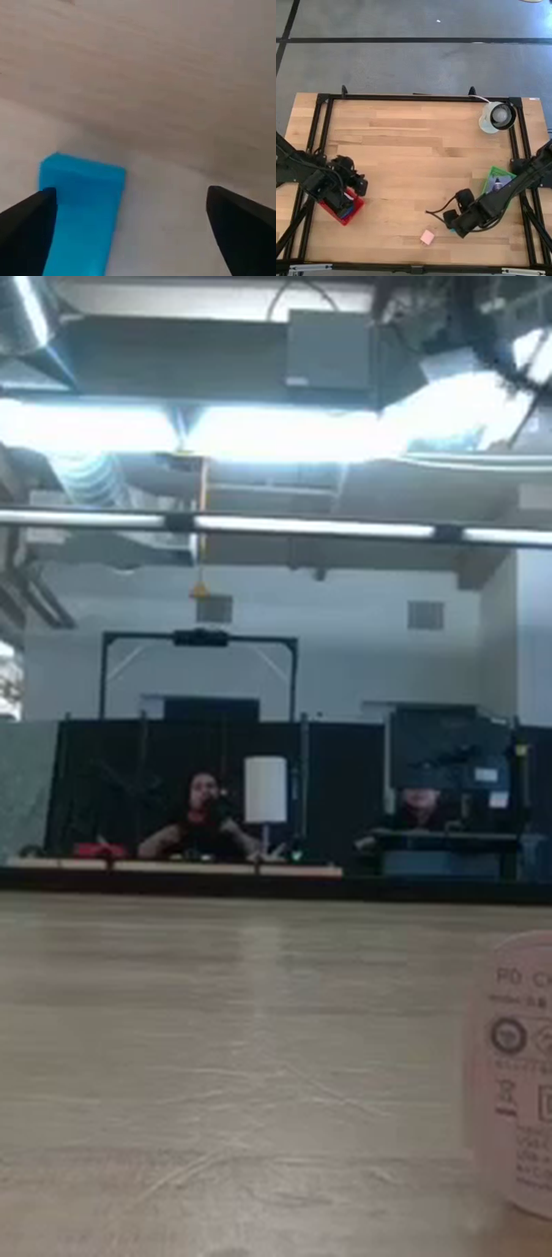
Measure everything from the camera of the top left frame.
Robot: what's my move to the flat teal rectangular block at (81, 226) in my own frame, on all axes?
left 2.2 centimetres, down 1.3 centimetres, forward 0.1 centimetres

